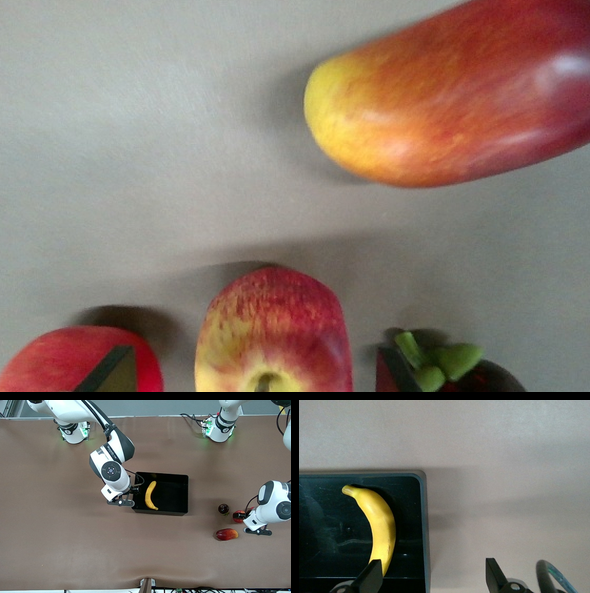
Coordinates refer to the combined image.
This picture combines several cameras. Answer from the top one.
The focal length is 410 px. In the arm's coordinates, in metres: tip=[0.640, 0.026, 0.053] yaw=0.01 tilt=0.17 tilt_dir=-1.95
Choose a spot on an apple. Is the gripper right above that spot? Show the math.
Apple: at (273, 358)
Where the gripper would land: (256, 369)
Offset right in the picture ≈ 0.008 m
Offset up in the picture ≈ 0.009 m
Picture right, in the arm's axes = (cos(yaw), sin(yaw)) = (cos(0.01), sin(0.01)) = (1.000, 0.010)
Picture up, in the arm's axes = (-sin(yaw), cos(yaw)) = (-0.010, 1.000)
Move = offset right × picture right + offset up × picture up = 0.008 × (1.000, 0.010) + 0.009 × (-0.010, 1.000) = (0.008, 0.009) m
Target = tip + move = (0.640, 0.026) + (0.008, 0.009) = (0.648, 0.035) m
Distance to move = √(0.008² + 0.009²) = 0.012 m
Lined up (within 0.02 m)? 0.012 < 0.02, so yes
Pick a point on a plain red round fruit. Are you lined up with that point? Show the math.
Plain red round fruit: at (56, 375)
Where the gripper would land: (256, 369)
Offset right in the picture ≈ -0.090 m
Offset up in the picture ≈ -0.009 m
Picture right, in the arm's axes = (cos(yaw), sin(yaw)) = (cos(0.01), sin(0.01)) = (1.000, 0.010)
Picture up, in the arm's axes = (-sin(yaw), cos(yaw)) = (-0.010, 1.000)
Move = offset right × picture right + offset up × picture up = -0.090 × (1.000, 0.010) + (-0.009) × (-0.010, 1.000) = (-0.090, -0.010) m
Target = tip + move = (0.640, 0.026) + (-0.090, -0.010) = (0.550, 0.016) m
Distance to move = √((-0.090)² + (-0.010)²) = 0.091 m
Lined up (within 0.02 m)? 0.091 ≥ 0.02, so no
